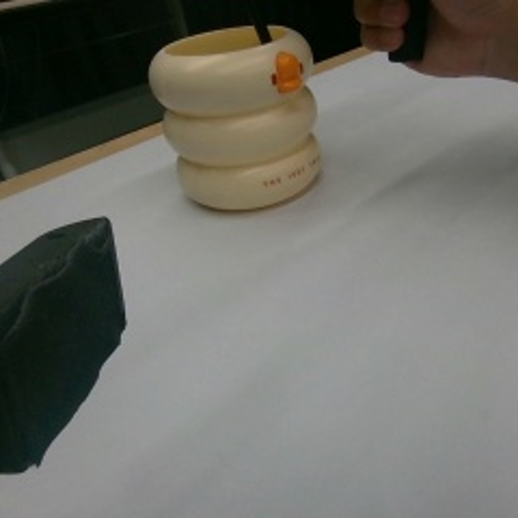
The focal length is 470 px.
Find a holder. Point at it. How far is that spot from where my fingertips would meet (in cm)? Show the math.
Where the fingertips would meet: pixel (342, 285), depth ≈ 11.2 cm
Holder: pixel (238, 117), depth ≈ 27.3 cm
Ahead = object depth - fingertip depth = 27.3 - 11.2 = 16.1 cm
Right of the fingertips ≈ -4.5 cm
Down from the fingertips ≈ -8.9 cm
Total distance = √(ahead² + right² + down²) = √(16.1² + (-4.5)² + (-8.9)²) = 18.9 cm
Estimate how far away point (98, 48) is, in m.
1.69
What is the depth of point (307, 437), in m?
0.17
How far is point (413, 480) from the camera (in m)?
0.15
